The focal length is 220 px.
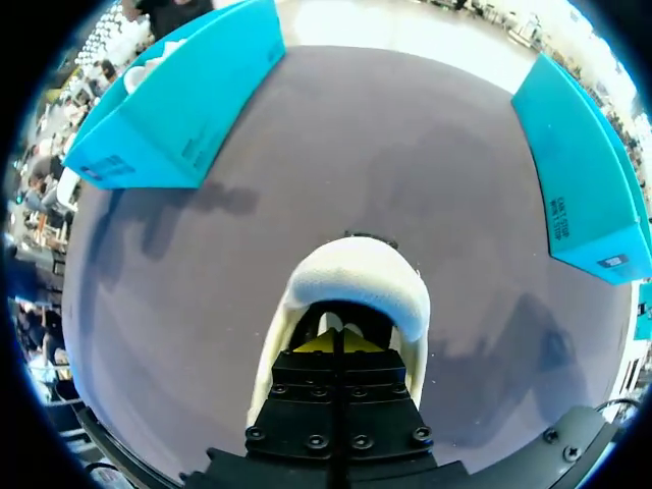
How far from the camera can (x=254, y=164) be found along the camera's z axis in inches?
7.70

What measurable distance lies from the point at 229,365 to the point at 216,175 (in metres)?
0.192

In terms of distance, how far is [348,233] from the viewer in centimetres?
17.6

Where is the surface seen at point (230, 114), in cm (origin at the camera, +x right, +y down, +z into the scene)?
(-13.4, -16.6, 19.9)

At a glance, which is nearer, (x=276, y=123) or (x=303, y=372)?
(x=303, y=372)

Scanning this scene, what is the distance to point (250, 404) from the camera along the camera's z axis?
0.146 m

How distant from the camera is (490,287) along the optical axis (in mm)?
163

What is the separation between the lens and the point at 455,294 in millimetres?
163

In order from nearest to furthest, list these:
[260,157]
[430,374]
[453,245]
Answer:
1. [430,374]
2. [453,245]
3. [260,157]

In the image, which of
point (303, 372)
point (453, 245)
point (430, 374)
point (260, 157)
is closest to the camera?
point (303, 372)

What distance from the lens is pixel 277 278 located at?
0.560 ft

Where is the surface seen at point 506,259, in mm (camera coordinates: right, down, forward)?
(166, 9, 167)

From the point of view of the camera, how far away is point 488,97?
0.721 ft

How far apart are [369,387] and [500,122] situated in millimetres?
357

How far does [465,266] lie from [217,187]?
0.254 meters

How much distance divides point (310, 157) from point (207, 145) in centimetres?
11.8

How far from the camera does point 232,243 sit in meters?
0.178

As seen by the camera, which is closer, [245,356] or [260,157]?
[245,356]

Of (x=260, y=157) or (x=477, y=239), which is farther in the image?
(x=260, y=157)

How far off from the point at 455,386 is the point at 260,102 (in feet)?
1.273

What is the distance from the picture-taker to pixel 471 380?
14.5 centimetres

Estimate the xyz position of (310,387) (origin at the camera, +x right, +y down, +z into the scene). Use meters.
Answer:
(-0.011, 0.051, 0.068)

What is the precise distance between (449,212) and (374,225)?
74mm
